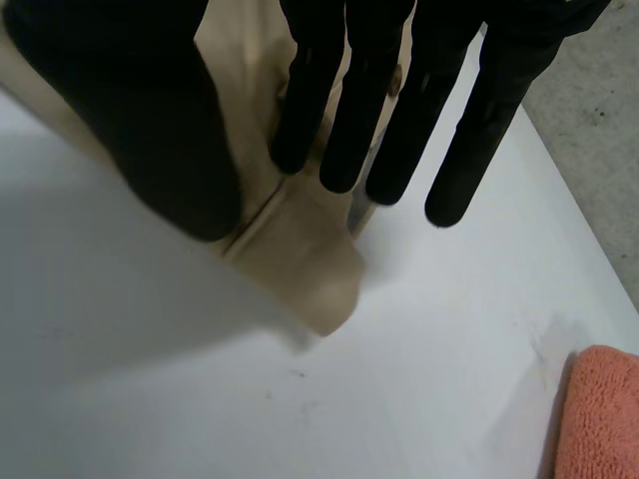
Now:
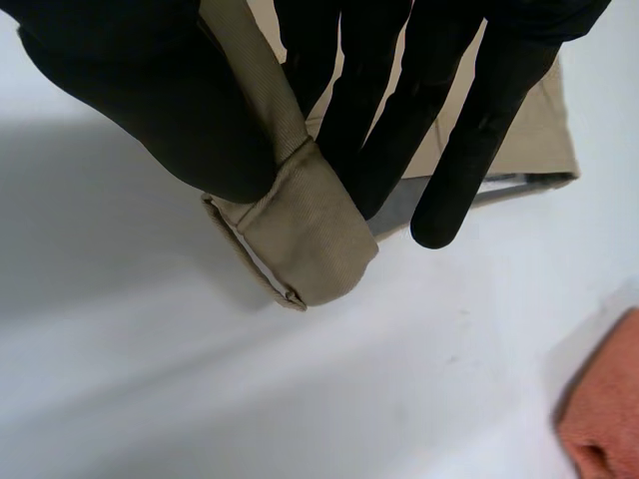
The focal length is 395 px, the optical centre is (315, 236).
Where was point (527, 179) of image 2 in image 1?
hidden
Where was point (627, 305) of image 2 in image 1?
[565, 350]
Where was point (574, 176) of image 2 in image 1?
hidden
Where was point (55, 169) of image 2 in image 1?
out of view
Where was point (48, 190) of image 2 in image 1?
out of view
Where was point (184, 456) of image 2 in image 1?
out of view
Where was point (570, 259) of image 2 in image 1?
[477, 284]
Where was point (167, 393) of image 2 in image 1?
out of view
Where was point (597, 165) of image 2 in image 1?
hidden
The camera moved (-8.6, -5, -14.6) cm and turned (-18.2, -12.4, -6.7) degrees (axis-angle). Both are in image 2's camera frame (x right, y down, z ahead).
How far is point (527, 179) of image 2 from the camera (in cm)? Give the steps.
Same point in image 1: hidden, so can't triangulate
Estimated depth ≈ 33.8 cm
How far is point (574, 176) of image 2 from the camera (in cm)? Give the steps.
Same point in image 1: hidden, so can't triangulate
Estimated depth ≈ 37.4 cm
